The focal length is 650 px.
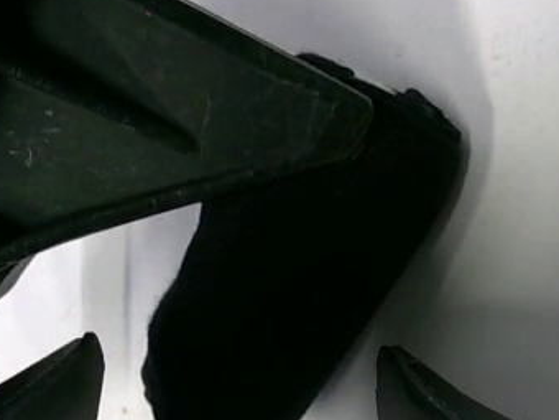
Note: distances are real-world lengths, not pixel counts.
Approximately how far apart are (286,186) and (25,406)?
0.218 ft

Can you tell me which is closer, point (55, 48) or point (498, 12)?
point (55, 48)

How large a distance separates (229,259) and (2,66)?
5.8 cm

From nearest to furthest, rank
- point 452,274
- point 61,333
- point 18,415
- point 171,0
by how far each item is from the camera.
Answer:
point 18,415, point 171,0, point 452,274, point 61,333

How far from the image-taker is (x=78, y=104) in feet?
0.395

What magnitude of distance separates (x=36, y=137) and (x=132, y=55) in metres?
0.024

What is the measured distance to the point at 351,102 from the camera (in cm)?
12.4

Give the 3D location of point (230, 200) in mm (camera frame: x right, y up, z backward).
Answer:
(-10, 2, -139)

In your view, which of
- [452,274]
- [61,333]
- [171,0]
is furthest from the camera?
[61,333]

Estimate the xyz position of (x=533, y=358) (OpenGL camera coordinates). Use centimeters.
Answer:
(5.0, -2.9, -12.5)

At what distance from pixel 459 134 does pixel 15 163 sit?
0.093 meters

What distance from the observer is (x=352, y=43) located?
0.178 metres

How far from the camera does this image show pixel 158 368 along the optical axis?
0.487 ft

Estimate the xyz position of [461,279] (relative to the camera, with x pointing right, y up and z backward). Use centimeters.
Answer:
(4.0, -1.5, -14.0)

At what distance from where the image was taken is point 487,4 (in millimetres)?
147

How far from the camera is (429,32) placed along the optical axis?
0.158 m

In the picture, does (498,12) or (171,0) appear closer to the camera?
(171,0)

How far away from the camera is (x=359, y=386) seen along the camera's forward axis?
6.17 inches

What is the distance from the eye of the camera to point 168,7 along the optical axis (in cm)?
11.8

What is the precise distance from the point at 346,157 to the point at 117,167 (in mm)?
44

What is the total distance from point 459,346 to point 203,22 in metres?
0.084

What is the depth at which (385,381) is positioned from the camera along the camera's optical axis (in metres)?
0.140
